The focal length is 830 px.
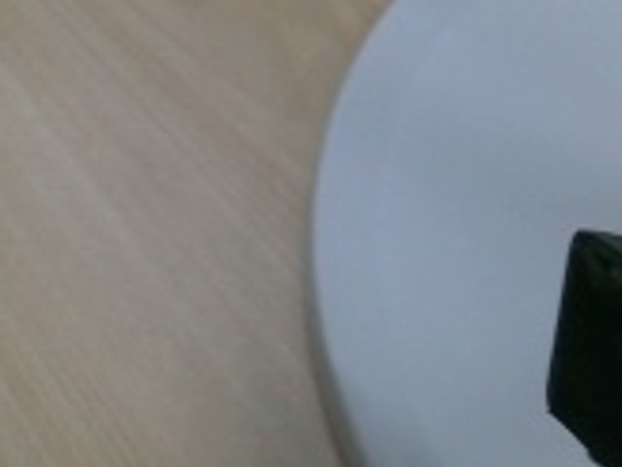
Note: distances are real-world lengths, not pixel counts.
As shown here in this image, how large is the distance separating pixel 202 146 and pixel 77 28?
0.154 feet

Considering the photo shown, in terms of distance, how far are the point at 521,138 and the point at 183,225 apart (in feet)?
0.244

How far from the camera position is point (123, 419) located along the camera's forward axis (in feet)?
0.537

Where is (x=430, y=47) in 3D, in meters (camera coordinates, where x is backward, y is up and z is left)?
(-0.193, 0.042, -0.025)

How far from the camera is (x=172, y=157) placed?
189 millimetres

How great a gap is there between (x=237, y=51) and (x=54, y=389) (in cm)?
9.2

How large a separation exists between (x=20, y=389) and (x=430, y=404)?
0.081 m

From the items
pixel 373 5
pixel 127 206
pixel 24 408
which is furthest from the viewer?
pixel 373 5

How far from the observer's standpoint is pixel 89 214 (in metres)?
0.181

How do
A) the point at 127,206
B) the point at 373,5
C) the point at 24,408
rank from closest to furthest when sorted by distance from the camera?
the point at 24,408, the point at 127,206, the point at 373,5

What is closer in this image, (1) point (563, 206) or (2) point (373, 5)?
(1) point (563, 206)

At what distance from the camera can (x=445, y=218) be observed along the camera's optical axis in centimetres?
17.7

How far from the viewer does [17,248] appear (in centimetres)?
17.6

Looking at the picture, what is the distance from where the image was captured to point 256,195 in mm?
187

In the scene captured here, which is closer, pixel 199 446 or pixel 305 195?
pixel 199 446

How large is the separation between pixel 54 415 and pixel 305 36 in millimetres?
108

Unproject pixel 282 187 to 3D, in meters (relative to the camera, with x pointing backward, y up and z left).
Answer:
(-0.188, 0.010, 0.007)

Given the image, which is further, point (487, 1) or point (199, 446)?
point (487, 1)

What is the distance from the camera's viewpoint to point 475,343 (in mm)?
168

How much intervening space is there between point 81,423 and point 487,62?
0.118 m

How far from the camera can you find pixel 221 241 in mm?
181

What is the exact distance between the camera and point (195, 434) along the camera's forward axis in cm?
16.4

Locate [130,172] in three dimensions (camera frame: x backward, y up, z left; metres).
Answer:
(-0.186, 0.014, 0.042)
